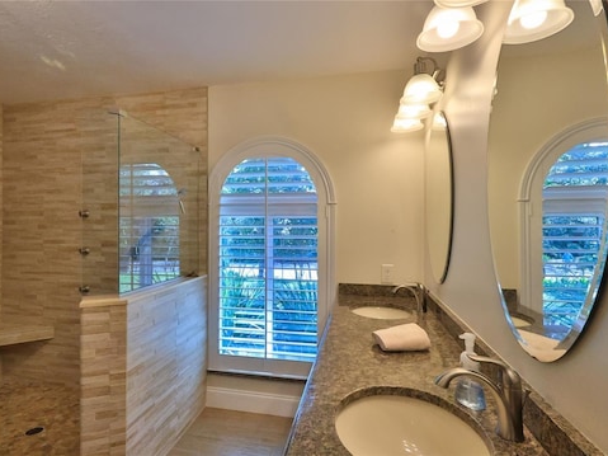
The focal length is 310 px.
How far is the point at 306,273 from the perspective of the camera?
7.85 ft

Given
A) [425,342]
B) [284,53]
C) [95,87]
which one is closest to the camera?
[425,342]

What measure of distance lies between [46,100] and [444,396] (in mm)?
3673

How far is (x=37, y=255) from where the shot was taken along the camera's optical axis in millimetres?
2629

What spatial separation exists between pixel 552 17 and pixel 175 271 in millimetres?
2335

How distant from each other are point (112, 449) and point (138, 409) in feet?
0.68

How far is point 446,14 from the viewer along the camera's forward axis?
1.09 m

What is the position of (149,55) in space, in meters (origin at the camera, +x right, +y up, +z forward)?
(-1.06, 1.17, 2.02)

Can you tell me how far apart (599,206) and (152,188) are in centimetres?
229

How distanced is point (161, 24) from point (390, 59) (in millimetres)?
1488

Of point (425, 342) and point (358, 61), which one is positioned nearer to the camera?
point (425, 342)

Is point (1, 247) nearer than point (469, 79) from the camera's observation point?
No

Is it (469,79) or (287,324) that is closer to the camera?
(469,79)

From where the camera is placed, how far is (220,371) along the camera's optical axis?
7.95 ft

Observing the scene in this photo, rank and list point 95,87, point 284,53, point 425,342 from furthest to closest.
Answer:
point 95,87 → point 284,53 → point 425,342

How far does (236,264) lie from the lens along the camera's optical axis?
7.98ft

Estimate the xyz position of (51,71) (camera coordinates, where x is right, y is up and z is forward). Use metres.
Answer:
(-1.92, 1.18, 2.19)

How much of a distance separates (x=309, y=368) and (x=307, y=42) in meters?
2.27

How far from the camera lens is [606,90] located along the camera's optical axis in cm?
60

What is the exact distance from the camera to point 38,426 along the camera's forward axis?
2.03 metres

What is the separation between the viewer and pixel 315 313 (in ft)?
7.79

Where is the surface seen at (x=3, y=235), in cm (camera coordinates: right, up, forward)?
(-282, -7, 266)

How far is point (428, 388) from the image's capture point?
1.01 meters
